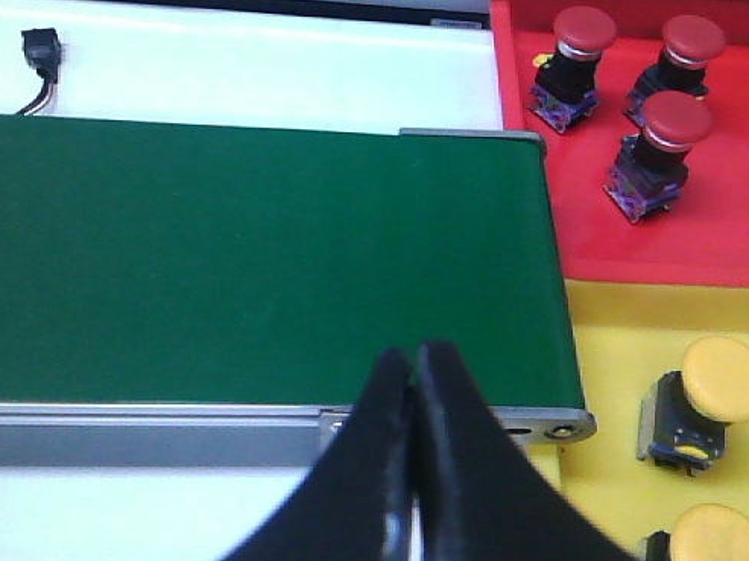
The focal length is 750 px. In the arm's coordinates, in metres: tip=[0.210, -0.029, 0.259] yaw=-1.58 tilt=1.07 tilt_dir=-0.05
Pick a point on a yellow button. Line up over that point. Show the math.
Yellow button: pixel (728, 388)
Spot straight below the gripper: below the image
Error right in the image ≈ 0.134 m
Error up in the image ≈ 0.089 m
Image right, in the arm's axes = (cos(yaw), sin(yaw)) = (cos(-1.58), sin(-1.58)) = (-0.009, -1.000)
Image up, in the arm's axes = (-sin(yaw), cos(yaw)) = (1.000, -0.009)
Move = error right × image right + error up × image up = 0.134 × (-0.009, -1.000) + 0.089 × (1.000, -0.009) = (0.088, -0.135) m
Goal = tip + move = (0.210, -0.029) + (0.088, -0.135) = (0.298, -0.164) m
Length of the move = √(0.088² + (-0.135)²) = 0.161 m
Already lined up (within 0.02 m)? 0.161 ≥ 0.02, so no
